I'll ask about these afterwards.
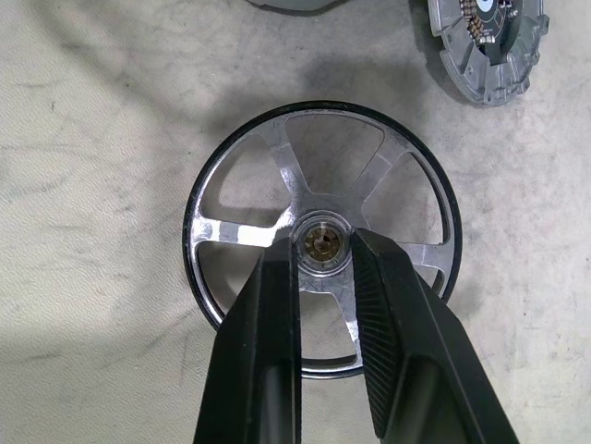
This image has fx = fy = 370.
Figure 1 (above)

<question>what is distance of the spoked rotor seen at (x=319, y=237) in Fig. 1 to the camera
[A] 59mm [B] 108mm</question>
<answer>B</answer>
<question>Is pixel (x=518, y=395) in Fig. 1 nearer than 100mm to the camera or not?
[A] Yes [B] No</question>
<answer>B</answer>
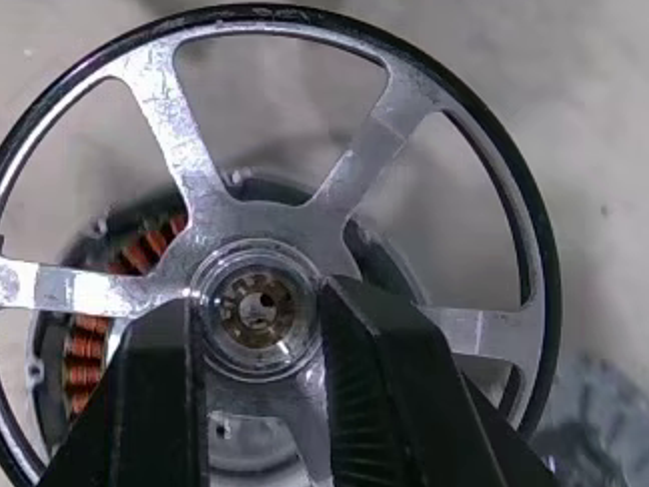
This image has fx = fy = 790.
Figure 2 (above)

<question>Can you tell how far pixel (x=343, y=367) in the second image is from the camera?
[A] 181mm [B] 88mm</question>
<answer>B</answer>
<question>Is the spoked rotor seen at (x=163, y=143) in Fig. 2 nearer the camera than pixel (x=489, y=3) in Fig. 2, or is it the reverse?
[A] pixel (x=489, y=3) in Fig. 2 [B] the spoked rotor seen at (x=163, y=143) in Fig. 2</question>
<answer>B</answer>
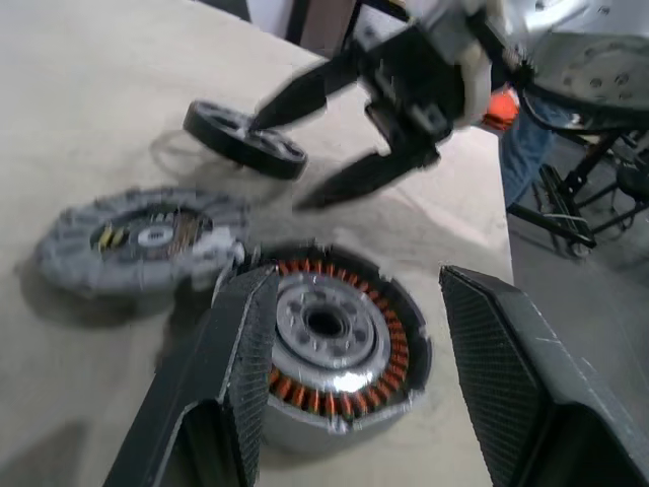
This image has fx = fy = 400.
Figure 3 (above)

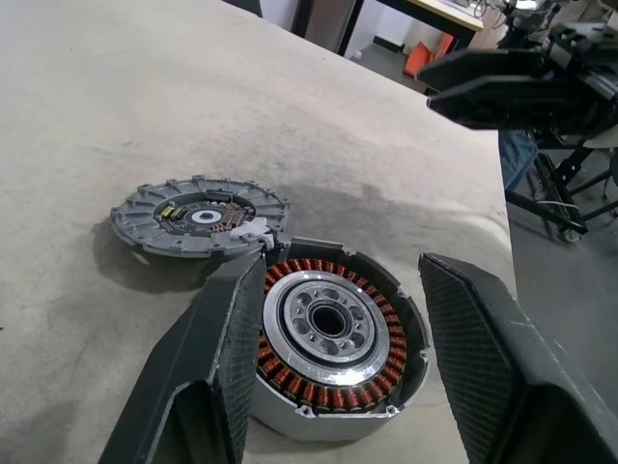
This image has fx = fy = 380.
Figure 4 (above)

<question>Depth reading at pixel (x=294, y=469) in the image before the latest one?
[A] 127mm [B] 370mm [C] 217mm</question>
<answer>A</answer>
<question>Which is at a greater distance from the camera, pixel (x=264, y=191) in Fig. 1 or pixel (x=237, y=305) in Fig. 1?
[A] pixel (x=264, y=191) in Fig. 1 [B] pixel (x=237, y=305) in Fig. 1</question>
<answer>A</answer>
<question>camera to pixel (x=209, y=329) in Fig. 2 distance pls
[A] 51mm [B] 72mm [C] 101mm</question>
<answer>C</answer>
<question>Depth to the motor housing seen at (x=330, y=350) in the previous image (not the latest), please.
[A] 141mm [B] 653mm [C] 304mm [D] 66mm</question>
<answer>A</answer>
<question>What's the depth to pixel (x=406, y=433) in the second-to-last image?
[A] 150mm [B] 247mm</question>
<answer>A</answer>
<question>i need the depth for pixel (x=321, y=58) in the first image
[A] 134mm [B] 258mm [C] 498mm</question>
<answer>A</answer>
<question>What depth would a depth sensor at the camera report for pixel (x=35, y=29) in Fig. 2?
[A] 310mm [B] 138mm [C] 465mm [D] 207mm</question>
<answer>D</answer>
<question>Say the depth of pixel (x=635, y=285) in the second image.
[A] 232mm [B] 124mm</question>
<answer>A</answer>
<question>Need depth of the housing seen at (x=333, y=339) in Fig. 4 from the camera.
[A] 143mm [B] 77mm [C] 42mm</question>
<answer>A</answer>
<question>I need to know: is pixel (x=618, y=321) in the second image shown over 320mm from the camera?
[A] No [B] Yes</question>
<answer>A</answer>
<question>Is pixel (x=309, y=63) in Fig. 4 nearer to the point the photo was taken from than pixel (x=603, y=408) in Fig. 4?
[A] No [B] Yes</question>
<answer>A</answer>
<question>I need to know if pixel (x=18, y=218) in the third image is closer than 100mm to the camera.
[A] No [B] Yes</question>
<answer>A</answer>
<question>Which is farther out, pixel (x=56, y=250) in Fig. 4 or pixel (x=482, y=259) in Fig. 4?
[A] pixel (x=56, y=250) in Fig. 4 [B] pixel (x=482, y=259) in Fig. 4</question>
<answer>B</answer>
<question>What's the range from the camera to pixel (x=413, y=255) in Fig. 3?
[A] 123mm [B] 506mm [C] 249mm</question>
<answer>C</answer>
